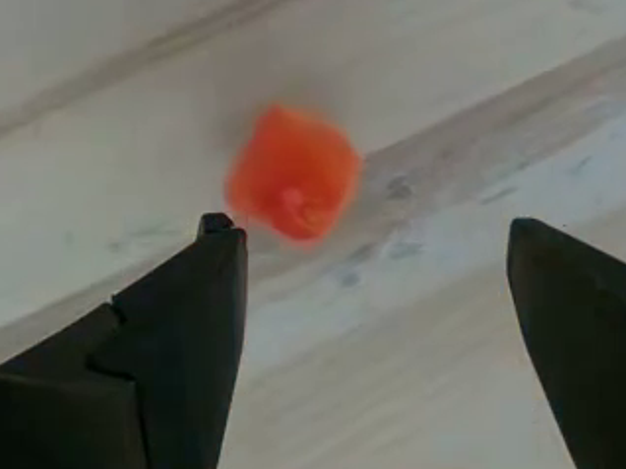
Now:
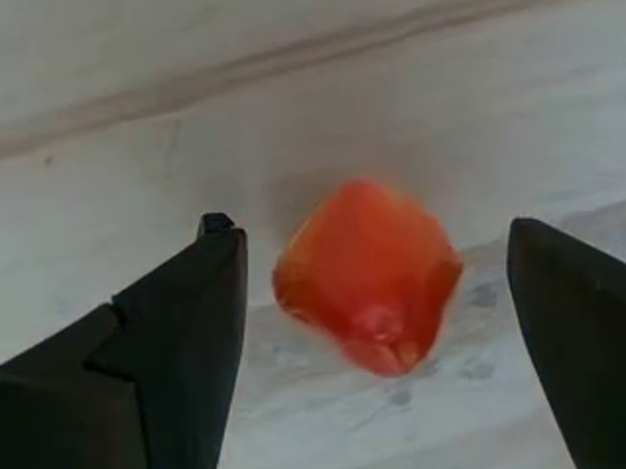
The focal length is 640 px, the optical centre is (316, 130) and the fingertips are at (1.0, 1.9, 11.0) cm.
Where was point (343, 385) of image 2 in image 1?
[303, 275]
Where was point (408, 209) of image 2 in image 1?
[321, 123]
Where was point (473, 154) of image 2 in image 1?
[370, 75]
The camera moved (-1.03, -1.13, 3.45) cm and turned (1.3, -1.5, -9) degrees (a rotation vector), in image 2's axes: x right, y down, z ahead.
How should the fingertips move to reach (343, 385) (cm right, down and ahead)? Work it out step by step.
Match in image 1: (303, 275)
Lens distortion: small
Without the rotation = (303, 275) rotated by (-1.3, 1.5, 9) degrees = (296, 288)
Parallax in y = 288 - 385 = -97 px
Pixels from centre = 288 - 130 = 158 px
Depth = (focal length * move down - pixels from centre * move ahead) / parallax = (640 * (-1.13) - 158 * 3.45) / (-97) = (-723.2 - 545.1) / (-97) = -1268.3 / (-97) = 13.1 cm
Right of the camera = (x - centre x) * depth / focal length = (343 - 316) * 13.1 / 640 = 0.6 cm
Down from the camera = (y - centre y) * depth / focal length = (385 - 130) * 13.1 / 640 = 5.2 cm
Offset = (right, down, depth) - fingertips = (0.6, 5.2, 13.1) - (1.0, 1.9, 11.0) = (-0.4, 3.3, 2.1) cm
Between the fingers? no
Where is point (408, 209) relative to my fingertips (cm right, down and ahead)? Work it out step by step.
Match in image 1: (321, 123)
Lens distortion: small
Without the rotation = (321, 123) rotated by (-1.3, 1.5, 9) degrees = (338, 140)
Parallax in x = 338 - 408 = -70 px
Pixels from centre = 338 - 316 = 22 px
Depth = (focal length * move right - pixels from centre * move ahead) / parallax = (640 * (-1.03) - 22 * 3.45) / (-70) = (-659.2 - 75.9) / (-70) = -735.1 / (-70) = 10.5 cm
Right of the camera = (x - centre x) * depth / focal length = (408 - 316) * 10.5 / 640 = 1.5 cm
Down from the camera = (y - centre y) * depth / focal length = (209 - 130) * 10.5 / 640 = 1.3 cm
Offset = (right, down, depth) - fingertips = (1.5, 1.3, 10.5) - (1.0, 1.9, 11.0) = (0.5, -0.6, -0.5) cm
Between the fingers? yes
